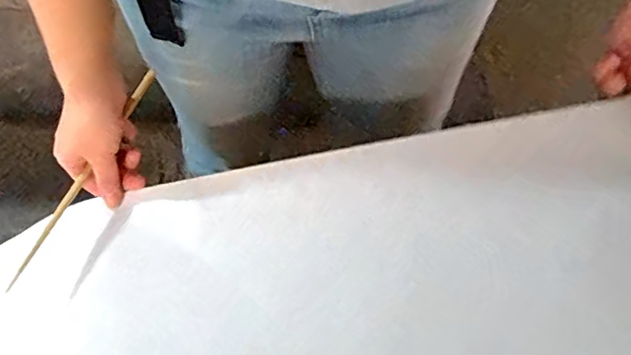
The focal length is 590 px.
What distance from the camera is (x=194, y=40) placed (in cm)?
50.7

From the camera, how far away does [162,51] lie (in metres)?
0.523

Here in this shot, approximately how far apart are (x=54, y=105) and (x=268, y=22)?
883 millimetres

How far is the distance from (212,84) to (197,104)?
0.124ft

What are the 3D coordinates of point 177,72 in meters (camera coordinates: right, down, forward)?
(-0.132, -0.100, 0.540)

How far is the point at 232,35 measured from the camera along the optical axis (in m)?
0.512

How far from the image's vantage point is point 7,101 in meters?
1.243

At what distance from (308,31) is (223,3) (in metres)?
0.086

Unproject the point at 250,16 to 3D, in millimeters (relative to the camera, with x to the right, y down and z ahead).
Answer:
(-58, -138, 498)

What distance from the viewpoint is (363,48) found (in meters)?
0.625

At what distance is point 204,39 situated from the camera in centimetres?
50.6

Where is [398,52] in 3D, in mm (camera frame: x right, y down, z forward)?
(77, -125, 611)

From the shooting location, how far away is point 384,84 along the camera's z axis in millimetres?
626

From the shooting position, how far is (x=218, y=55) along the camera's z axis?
52.8 centimetres

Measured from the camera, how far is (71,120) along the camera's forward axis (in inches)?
17.84
